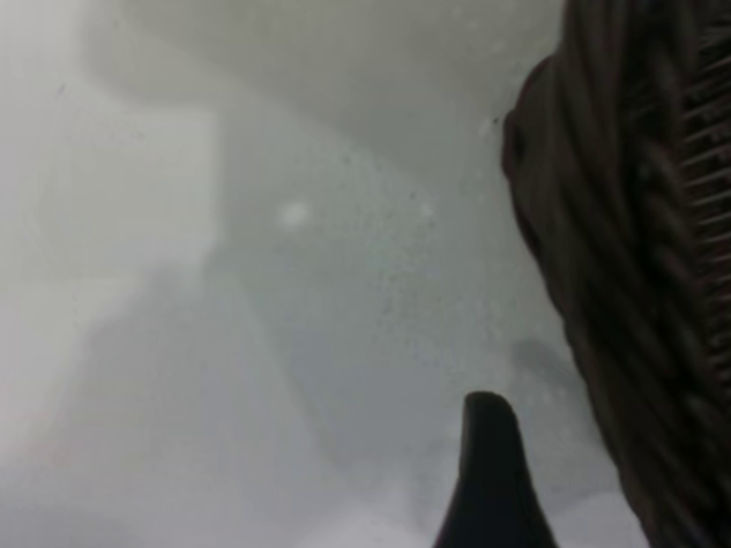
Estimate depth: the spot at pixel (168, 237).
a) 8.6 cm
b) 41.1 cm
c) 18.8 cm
c)
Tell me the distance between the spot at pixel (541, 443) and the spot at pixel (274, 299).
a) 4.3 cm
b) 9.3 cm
b)
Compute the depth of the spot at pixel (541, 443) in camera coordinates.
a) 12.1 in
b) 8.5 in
b)
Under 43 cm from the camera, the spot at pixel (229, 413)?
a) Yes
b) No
a)
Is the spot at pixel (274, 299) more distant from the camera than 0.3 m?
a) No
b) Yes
a)
